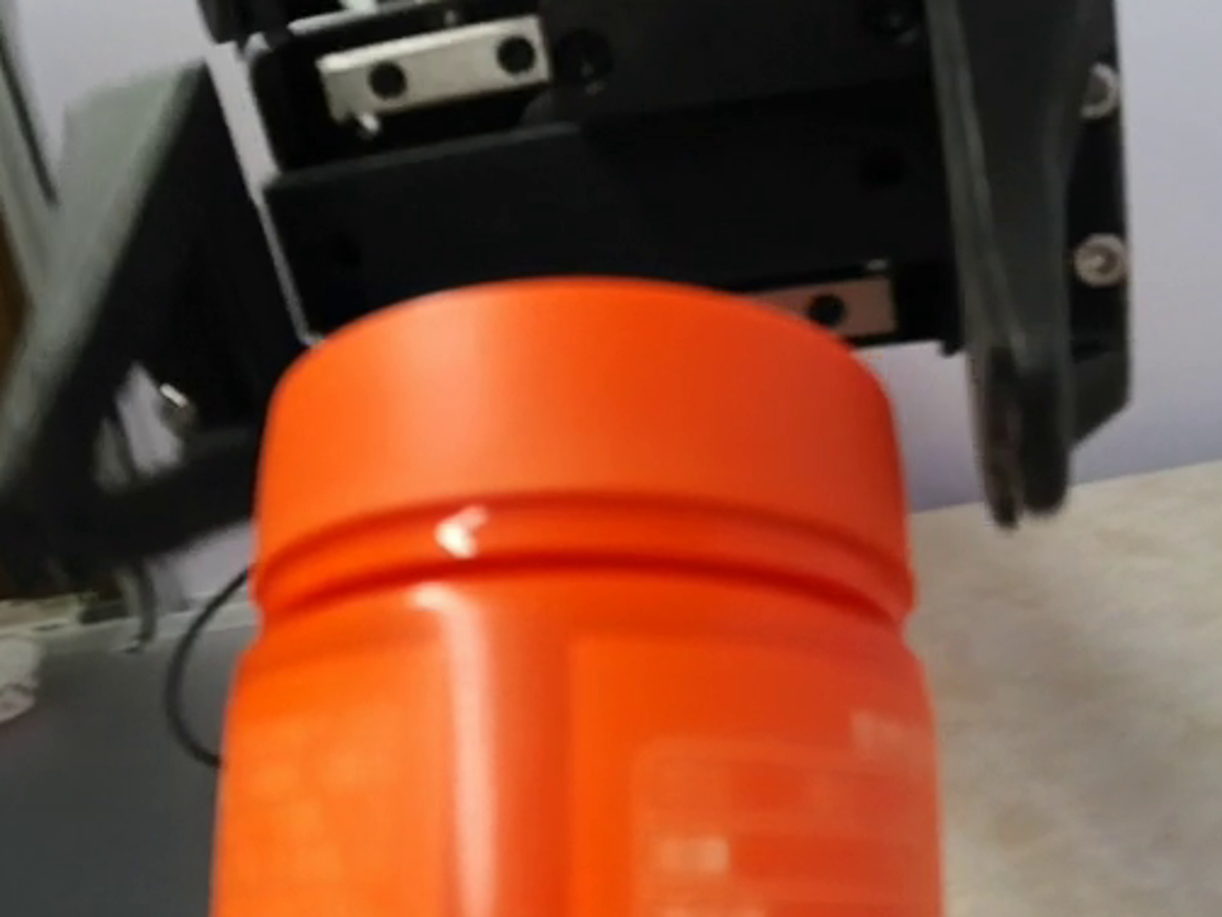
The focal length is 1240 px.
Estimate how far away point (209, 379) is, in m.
0.170
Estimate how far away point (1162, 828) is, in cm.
43.3
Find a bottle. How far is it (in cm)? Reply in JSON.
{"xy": [575, 811], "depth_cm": 6.3}
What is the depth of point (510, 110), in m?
0.175
